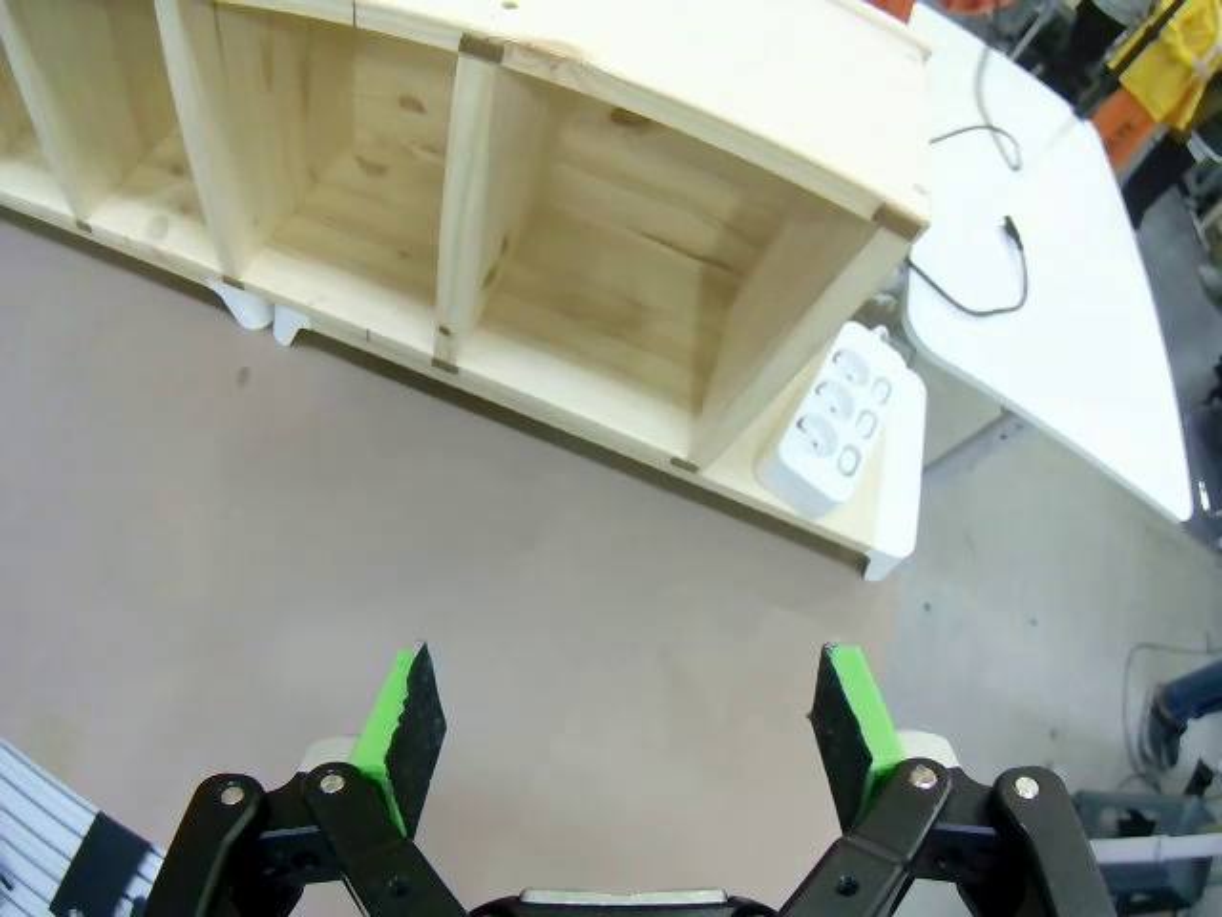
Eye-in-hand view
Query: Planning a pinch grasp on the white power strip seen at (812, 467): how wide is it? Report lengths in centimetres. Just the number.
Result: 7.0
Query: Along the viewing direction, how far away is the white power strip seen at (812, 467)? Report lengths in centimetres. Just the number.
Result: 50.0
